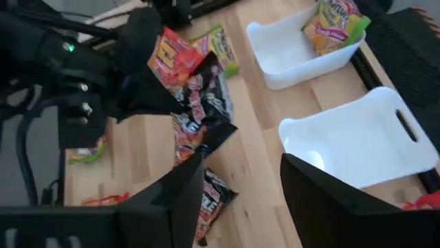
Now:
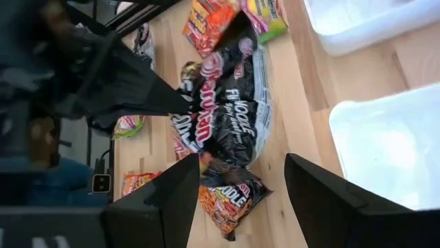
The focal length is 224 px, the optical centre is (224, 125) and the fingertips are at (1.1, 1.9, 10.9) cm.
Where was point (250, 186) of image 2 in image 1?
[219, 191]
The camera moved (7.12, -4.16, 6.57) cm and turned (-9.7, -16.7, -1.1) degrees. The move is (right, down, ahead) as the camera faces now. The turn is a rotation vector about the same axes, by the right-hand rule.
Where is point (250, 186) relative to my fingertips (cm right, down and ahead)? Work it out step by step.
Match in image 1: (219, 191)
Lens distortion: small
Without the rotation = (219, 191) rotated by (9.7, 16.7, 1.1) degrees = (284, 153)
Parallax in x = 284 - 250 = 34 px
Pixels from centre = 284 - 224 = 60 px
Depth = (focal length * move right - pixels from centre * move ahead) / parallax = (224 * 7.12 - 60 * 6.57) / 34 = (1594.88 - 394.2) / 34 = 1200.68 / 34 = 35.3 cm
Right of the camera = (x - centre x) * depth / focal length = (250 - 224) * 35.3 / 224 = 4.1 cm
Down from the camera = (y - centre y) * depth / focal length = (186 - 125) * 35.3 / 224 = 9.6 cm
From the fingertips = (right, down, depth) - fingertips = (4.1, 9.6, 35.3) - (1.1, 1.9, 10.9) = (3.0, 7.7, 24.4) cm
Between the fingers? no
